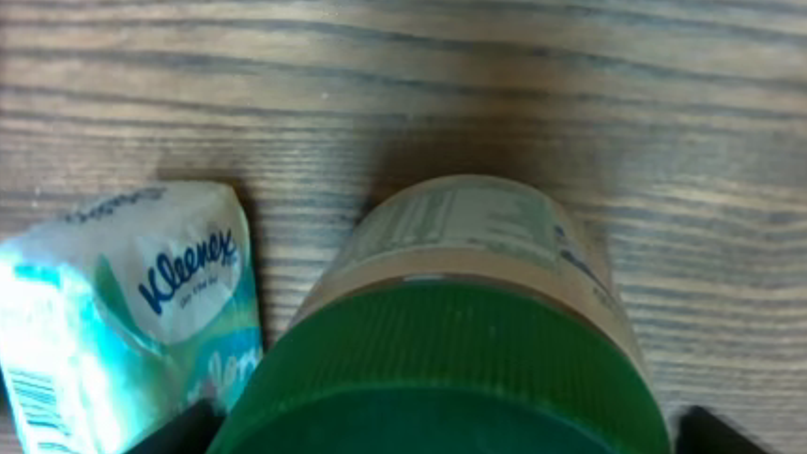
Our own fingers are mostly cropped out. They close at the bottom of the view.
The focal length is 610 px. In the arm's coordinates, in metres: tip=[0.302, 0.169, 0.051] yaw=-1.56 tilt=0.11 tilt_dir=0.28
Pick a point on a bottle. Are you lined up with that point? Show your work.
Bottle: at (438, 441)
Spot straight below the gripper: (476, 276)
Gap right in the picture ≈ -0.002 m
Gap up in the picture ≈ 0.019 m (measured parallel to the ground, though from here the point appears below the landing spot)
Picture right, in the arm's axes = (cos(yaw), sin(yaw)) = (cos(-1.56), sin(-1.56)) = (0.011, -1.000)
Picture up, in the arm's axes = (-sin(yaw), cos(yaw)) = (1.000, 0.011)
Move = gap right × picture right + gap up × picture up = -0.002 × (0.011, -1.000) + 0.019 × (1.000, 0.011) = (0.019, 0.002) m
Goal = tip + move = (0.302, 0.169) + (0.019, 0.002) = (0.321, 0.171) m
Distance to move = √(0.019² + 0.002²) = 0.019 m
Lined up (within 0.02 m)? 0.019 < 0.02, so yes
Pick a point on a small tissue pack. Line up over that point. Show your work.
Small tissue pack: at (126, 327)
Spot straight below the gripper: (476, 276)
Gap right in the picture ≈ -0.060 m
Gap up in the picture ≈ 0.010 m (measured parallel to the ground, though from here the point appears below the landing spot)
Picture right, in the arm's axes = (cos(yaw), sin(yaw)) = (cos(-1.56), sin(-1.56)) = (0.011, -1.000)
Picture up, in the arm's axes = (-sin(yaw), cos(yaw)) = (1.000, 0.011)
Move = gap right × picture right + gap up × picture up = -0.060 × (0.011, -1.000) + 0.010 × (1.000, 0.011) = (0.009, 0.060) m
Goal = tip + move = (0.302, 0.169) + (0.009, 0.060) = (0.311, 0.229) m
Distance to move = √(0.009² + 0.060²) = 0.061 m
Lined up to begin with (within 0.02 m)? 0.061 ≥ 0.02, so no
